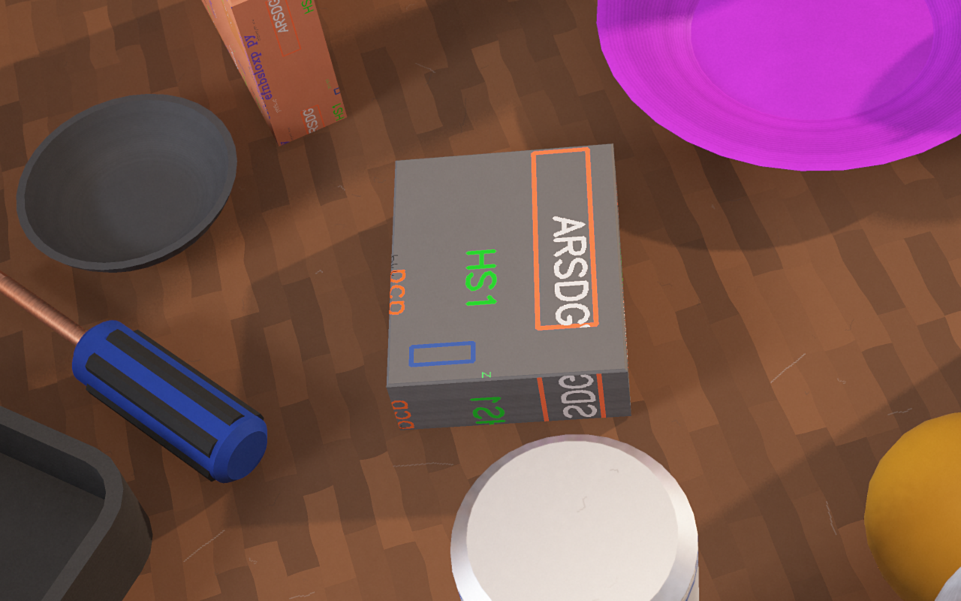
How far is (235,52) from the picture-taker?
592 mm

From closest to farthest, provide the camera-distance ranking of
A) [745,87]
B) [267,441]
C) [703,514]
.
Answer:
[703,514] → [267,441] → [745,87]

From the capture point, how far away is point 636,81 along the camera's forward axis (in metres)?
0.564

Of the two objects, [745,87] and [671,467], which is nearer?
[671,467]

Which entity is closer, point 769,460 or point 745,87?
point 769,460

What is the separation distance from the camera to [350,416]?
518 mm

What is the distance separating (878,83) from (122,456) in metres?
0.294

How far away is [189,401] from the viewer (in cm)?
49.9

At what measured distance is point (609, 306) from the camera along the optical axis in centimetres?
49.6

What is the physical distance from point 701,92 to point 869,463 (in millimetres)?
155

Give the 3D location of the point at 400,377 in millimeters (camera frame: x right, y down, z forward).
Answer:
(-25, 24, 491)

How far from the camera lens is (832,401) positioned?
19.67 inches

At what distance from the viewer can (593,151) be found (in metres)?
0.533

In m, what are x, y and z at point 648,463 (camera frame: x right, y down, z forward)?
(0.037, 0.035, 0.345)

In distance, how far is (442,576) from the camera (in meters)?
0.481

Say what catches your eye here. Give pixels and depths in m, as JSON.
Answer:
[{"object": "box", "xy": [507, 289], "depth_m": 0.505}]

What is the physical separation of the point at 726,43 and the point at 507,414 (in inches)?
6.90

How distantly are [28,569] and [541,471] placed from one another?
0.221m
